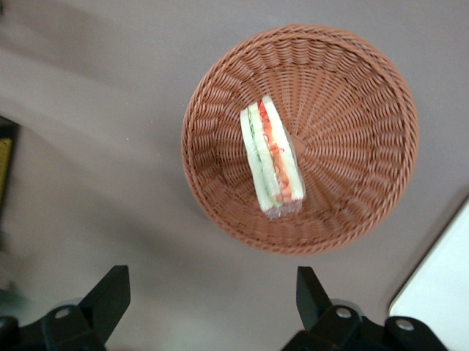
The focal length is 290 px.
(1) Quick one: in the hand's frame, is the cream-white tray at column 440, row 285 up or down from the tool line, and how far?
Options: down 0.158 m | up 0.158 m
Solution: down 0.158 m
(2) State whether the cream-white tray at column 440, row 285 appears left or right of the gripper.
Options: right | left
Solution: right
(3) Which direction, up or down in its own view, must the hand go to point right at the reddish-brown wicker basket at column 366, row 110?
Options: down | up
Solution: up
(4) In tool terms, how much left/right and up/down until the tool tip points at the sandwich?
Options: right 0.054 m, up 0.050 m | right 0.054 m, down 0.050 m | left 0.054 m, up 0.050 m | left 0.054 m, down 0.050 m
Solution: right 0.054 m, up 0.050 m
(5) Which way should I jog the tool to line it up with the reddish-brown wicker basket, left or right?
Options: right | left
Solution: right
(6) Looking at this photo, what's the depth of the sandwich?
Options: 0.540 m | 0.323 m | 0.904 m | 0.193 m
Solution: 0.323 m
